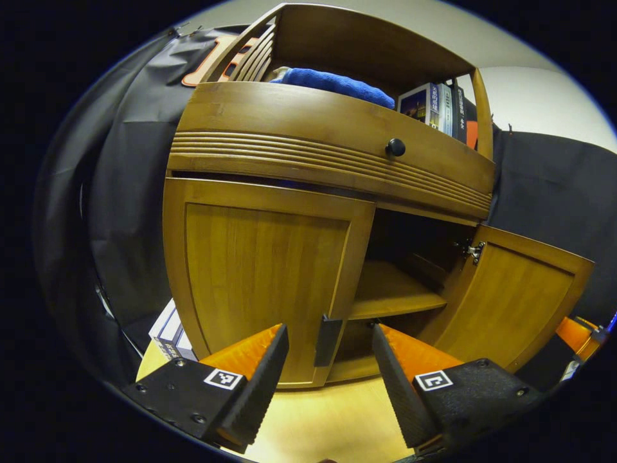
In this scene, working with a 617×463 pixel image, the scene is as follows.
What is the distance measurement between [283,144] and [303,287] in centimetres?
21.3

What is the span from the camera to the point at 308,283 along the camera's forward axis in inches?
10.95

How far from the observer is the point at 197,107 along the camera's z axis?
18.4 cm

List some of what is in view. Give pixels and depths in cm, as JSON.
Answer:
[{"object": "bare wooden inner shelf", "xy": [391, 292], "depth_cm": 39.5}, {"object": "round black knob", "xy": [395, 147], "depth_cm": 22.2}, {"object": "dark vertical handle", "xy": [328, 339], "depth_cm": 30.0}, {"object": "folded blue towel", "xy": [333, 83], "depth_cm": 21.9}]

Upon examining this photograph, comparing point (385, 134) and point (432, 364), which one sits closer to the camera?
point (432, 364)

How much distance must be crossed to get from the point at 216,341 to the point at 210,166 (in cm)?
30.6

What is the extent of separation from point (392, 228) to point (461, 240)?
26.7cm

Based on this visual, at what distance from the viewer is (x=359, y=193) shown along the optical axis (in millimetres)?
249

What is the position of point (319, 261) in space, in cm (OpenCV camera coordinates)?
(1.4, 4.5, 27.0)

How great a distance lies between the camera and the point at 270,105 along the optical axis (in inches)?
7.85

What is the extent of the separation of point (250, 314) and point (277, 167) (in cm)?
23.5

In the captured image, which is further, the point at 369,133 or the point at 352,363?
the point at 352,363

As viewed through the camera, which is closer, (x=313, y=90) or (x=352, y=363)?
(x=313, y=90)

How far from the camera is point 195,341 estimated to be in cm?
26.6

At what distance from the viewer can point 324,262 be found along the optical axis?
0.893 ft

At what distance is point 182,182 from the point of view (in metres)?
0.201

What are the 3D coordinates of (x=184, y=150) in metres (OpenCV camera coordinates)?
(-0.150, -0.108, 0.194)

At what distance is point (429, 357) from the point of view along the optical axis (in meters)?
0.083
